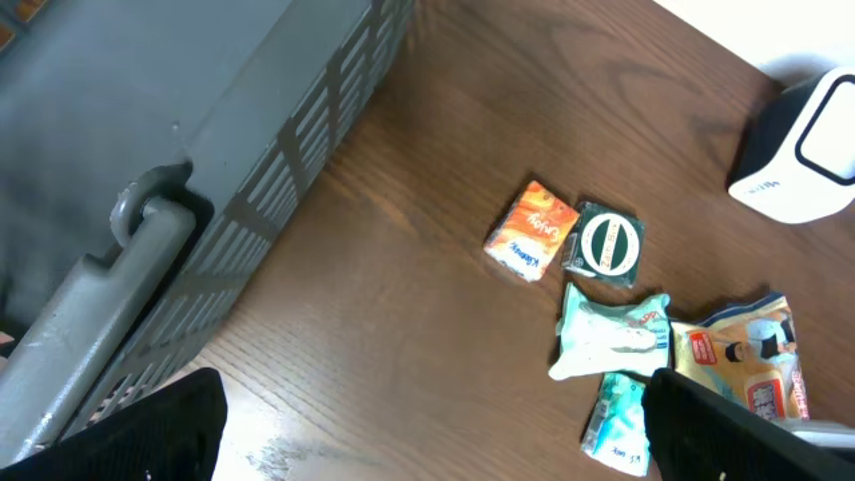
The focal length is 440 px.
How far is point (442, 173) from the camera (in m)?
0.395
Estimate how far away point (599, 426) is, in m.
0.369
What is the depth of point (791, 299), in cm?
44.1
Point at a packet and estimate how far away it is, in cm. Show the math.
Pixel: (612, 336)
Endpoints: (557, 331), (669, 342)
Size in pixels = sqrt((669 - 557)^2 + (342 - 331)^2) = 113 px
Real size ≈ 9.9 cm
Distance from the camera = focal length * real size / size in pixels = 440 * 9.9 / 113 = 38.5 cm
